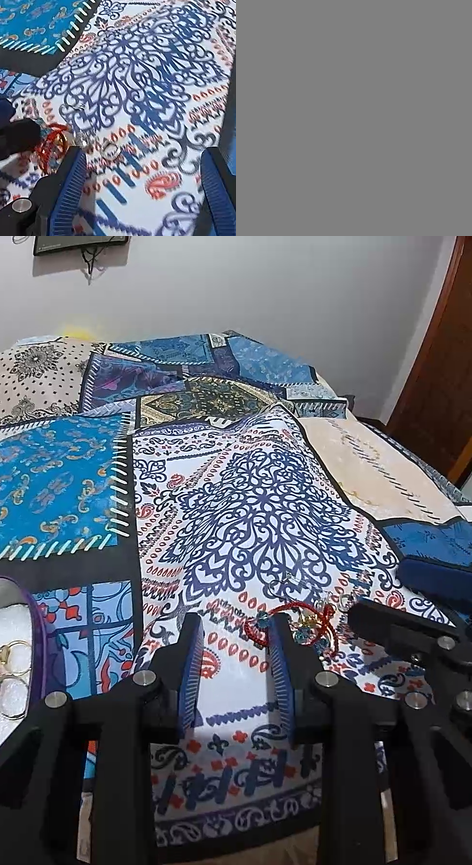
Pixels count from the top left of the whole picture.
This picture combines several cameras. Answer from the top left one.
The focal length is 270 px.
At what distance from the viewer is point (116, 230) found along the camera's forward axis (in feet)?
0.35

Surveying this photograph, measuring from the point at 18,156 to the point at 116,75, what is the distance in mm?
76

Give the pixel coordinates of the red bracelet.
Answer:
[53,144]

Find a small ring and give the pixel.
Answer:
(111,148)

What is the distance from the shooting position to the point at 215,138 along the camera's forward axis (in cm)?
13.0

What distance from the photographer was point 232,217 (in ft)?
0.24

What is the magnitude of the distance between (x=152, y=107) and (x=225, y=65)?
6.3 cm

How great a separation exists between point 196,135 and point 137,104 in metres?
0.04

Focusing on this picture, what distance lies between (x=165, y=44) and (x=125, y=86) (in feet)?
0.14

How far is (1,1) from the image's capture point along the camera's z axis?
1.018 feet

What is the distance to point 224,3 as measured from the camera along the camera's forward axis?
0.19 meters

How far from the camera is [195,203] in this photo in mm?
110

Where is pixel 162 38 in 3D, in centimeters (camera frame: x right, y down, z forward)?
(2.9, -5.3, 17.3)

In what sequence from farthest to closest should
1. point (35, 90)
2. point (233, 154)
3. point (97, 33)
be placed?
point (97, 33)
point (35, 90)
point (233, 154)

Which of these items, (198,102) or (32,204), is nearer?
(32,204)

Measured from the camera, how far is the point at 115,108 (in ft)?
0.50

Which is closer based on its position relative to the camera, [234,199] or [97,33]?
[234,199]

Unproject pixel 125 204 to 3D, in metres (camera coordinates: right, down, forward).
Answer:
(0.003, 0.039, 0.118)

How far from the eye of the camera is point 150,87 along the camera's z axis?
157mm
